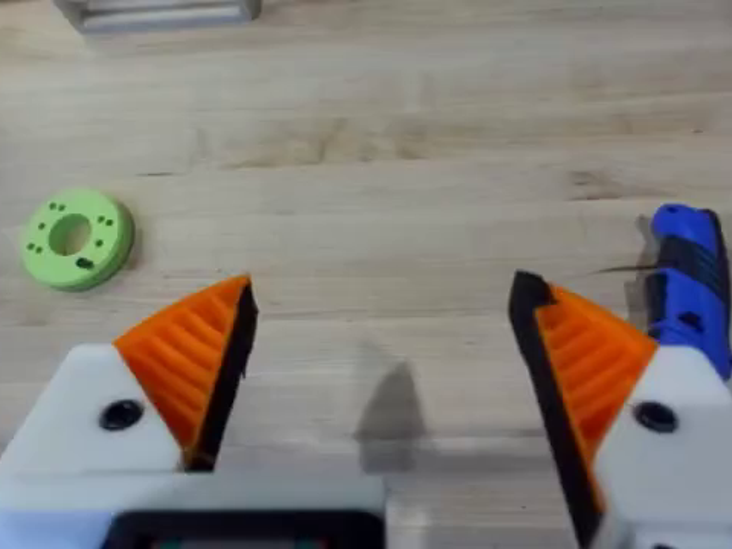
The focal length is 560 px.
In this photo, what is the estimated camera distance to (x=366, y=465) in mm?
397

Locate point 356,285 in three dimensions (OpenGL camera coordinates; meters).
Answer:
(-0.008, -0.009, -0.440)

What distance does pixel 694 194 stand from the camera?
0.426 m

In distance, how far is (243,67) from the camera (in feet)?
1.712

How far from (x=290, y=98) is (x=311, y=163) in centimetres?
7.2

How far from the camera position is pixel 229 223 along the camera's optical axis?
47.2 centimetres

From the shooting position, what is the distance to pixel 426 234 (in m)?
0.446

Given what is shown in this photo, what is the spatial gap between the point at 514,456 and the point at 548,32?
14.22 inches

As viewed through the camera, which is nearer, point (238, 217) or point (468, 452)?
point (468, 452)

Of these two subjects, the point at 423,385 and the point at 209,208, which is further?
the point at 209,208

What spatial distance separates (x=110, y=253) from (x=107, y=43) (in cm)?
24.0

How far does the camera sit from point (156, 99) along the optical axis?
52.4 centimetres

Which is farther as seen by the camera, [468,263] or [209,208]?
[209,208]

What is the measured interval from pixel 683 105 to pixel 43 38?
608 millimetres

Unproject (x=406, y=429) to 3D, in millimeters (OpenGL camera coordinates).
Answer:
(29, -111, -401)

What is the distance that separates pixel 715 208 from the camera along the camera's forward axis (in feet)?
1.381

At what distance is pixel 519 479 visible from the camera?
381mm
